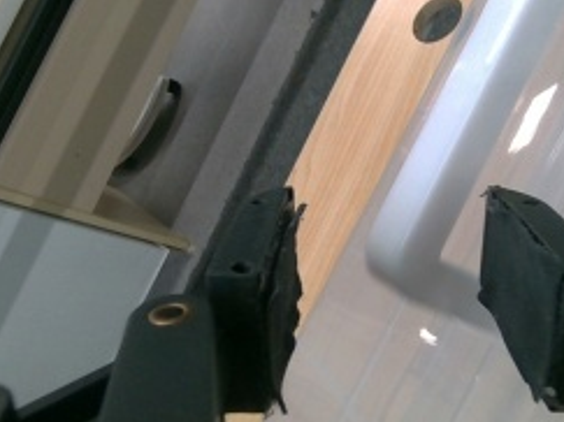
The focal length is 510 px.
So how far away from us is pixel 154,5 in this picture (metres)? 1.32
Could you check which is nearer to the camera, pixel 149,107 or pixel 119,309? pixel 119,309
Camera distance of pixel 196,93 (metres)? 1.86
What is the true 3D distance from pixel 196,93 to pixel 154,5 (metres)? 0.55
